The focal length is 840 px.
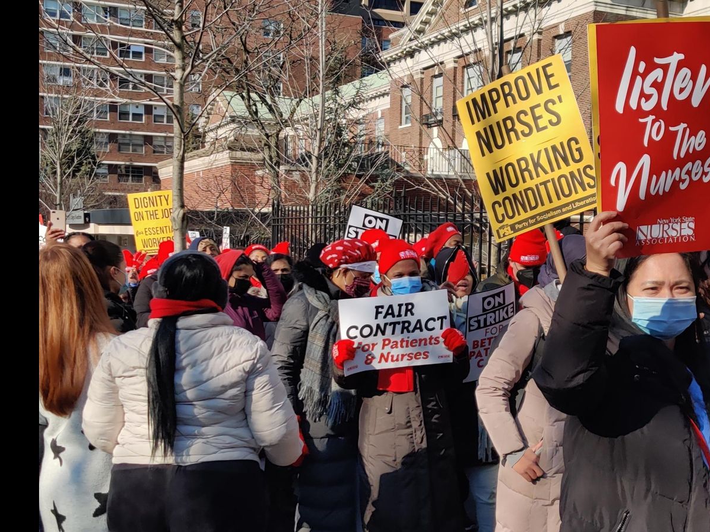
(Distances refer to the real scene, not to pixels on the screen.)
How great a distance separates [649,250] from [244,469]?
1934mm

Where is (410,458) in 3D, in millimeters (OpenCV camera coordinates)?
(313, 1093, 4721)

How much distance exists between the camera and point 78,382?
12.9 ft

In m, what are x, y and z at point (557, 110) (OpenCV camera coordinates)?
(1.13, -0.87, 4.64)

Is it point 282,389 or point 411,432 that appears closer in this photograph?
point 282,389

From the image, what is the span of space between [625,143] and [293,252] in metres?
13.7

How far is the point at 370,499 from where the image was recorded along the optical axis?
4845 mm

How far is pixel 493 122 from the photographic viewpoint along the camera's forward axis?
479 centimetres

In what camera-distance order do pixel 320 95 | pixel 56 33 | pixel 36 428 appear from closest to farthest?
pixel 36 428 → pixel 56 33 → pixel 320 95

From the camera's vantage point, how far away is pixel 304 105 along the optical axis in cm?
3335

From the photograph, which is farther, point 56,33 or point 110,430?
point 56,33

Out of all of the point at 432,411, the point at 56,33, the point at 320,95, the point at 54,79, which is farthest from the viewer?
the point at 54,79

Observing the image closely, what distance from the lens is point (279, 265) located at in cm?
877

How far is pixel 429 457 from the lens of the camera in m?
4.74

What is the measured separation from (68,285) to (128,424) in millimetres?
809

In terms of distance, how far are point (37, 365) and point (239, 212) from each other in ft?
78.9

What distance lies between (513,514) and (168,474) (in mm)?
1710

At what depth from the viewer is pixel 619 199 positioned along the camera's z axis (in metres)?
2.95

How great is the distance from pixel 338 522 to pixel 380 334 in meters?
1.21

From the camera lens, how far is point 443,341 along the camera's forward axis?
16.3 feet

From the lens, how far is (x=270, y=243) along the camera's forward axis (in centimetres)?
1862

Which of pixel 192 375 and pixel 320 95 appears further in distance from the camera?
pixel 320 95

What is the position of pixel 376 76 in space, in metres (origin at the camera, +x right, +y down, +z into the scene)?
(1.06, -9.33, 41.15)
